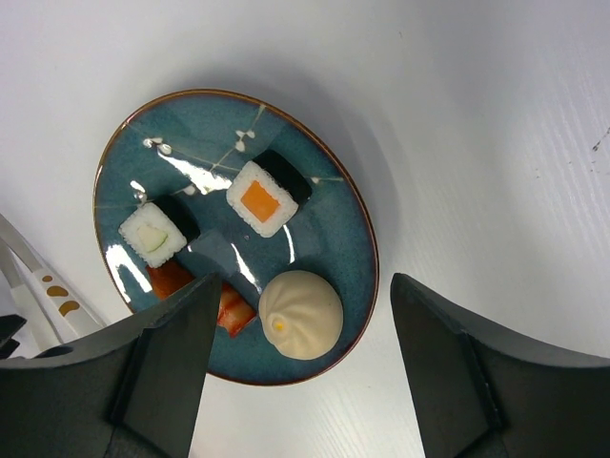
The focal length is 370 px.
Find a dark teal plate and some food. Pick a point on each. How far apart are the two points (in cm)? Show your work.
Dark teal plate: at (214, 131), depth ≈ 23.3 cm
Food: at (299, 305), depth ≈ 22.8 cm
Difference across the image ≈ 12.0 cm
Depth difference = 23.3 − 22.8 = 0.5 cm
Total distance = √(difference across the image² + depth difference²) = √(12.0² + 0.5²) = 12.0 cm
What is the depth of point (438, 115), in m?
0.206
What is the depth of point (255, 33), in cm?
22.2
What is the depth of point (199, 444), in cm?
38.5
